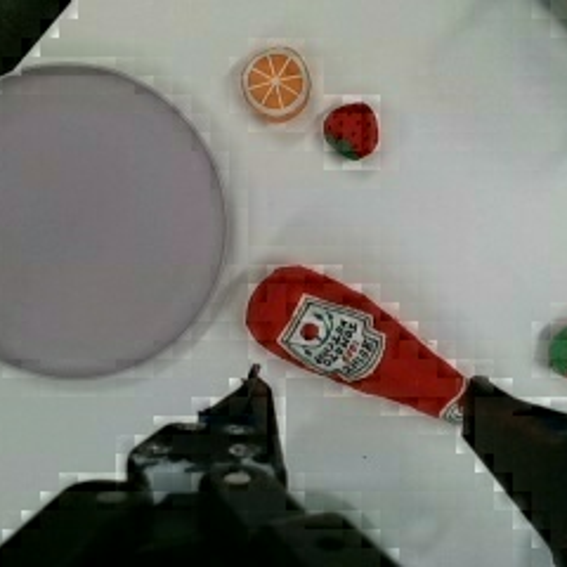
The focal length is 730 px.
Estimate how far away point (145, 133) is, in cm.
56.0
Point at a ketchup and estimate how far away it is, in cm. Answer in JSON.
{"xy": [353, 343], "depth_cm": 53.9}
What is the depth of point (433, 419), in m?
0.583
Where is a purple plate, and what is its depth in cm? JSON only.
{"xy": [72, 218], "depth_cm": 56.4}
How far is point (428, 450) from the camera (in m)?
0.583
